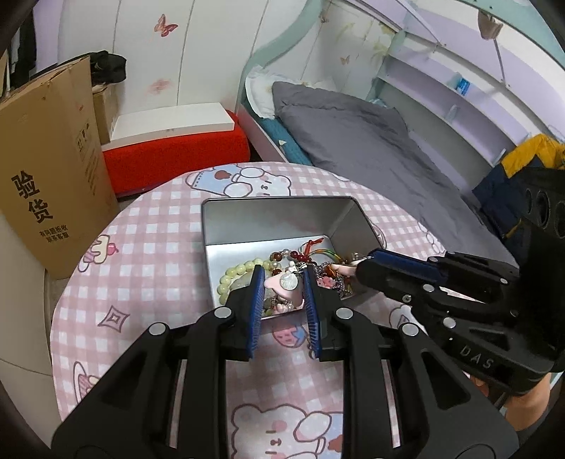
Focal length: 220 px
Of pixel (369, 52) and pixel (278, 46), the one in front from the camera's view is pixel (278, 46).
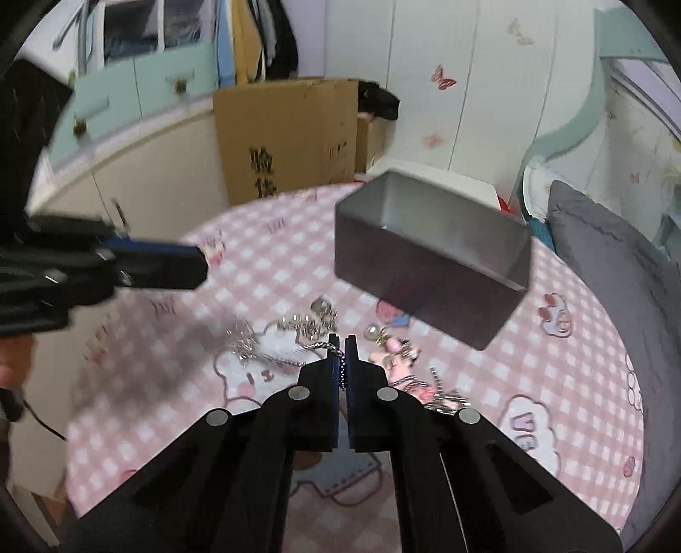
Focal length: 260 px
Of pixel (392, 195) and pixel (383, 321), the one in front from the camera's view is pixel (383, 321).
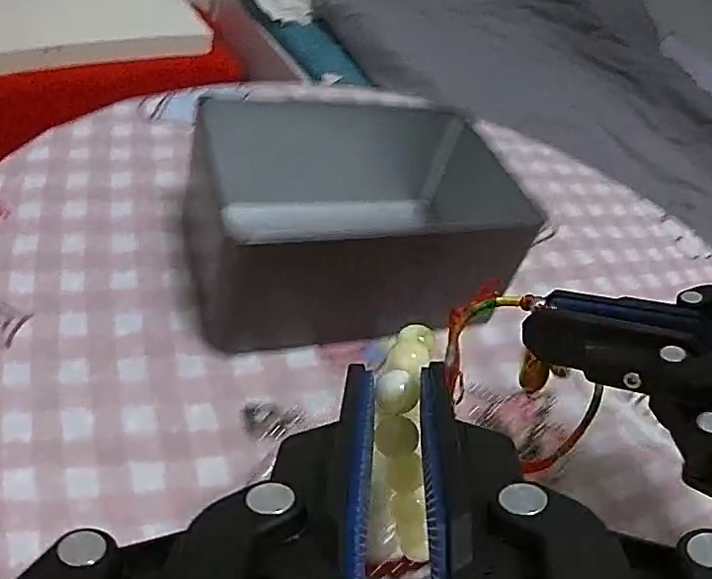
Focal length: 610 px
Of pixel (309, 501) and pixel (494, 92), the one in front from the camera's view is pixel (309, 501).
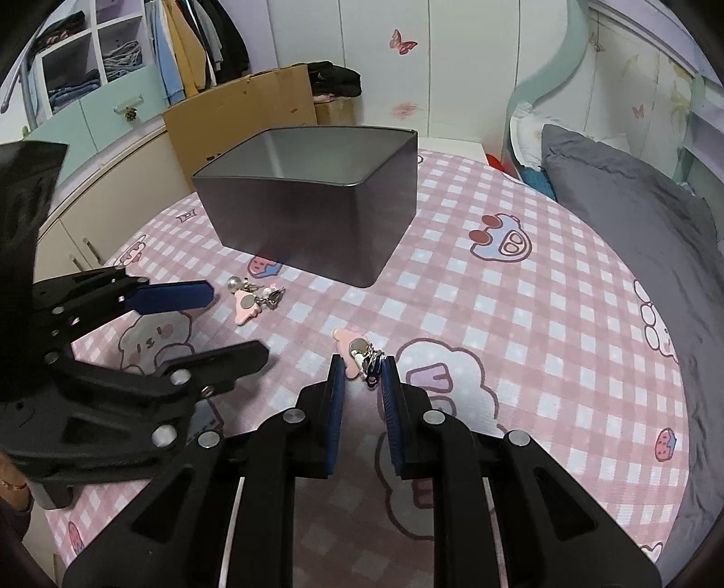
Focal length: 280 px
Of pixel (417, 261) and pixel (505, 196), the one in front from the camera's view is pixel (417, 261).
